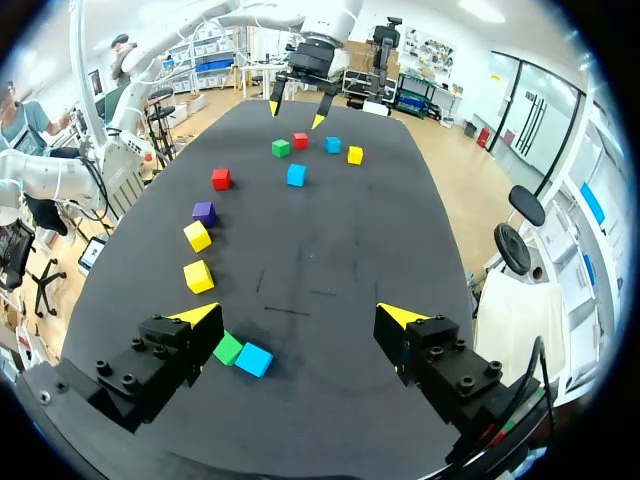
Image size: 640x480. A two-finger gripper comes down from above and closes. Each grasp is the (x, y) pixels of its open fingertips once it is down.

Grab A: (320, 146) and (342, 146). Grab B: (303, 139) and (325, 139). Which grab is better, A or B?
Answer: A

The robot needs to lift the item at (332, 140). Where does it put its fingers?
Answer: [[322, 148], [342, 147]]

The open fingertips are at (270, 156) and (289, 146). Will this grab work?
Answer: Yes

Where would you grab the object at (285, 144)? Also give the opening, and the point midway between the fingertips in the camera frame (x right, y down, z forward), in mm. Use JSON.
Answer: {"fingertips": [[269, 149], [292, 154]], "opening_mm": 58, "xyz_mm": [-59, -190, 470]}

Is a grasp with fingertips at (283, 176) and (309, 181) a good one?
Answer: Yes

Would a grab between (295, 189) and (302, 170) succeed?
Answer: Yes

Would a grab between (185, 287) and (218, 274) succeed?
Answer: Yes

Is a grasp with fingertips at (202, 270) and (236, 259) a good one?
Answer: No

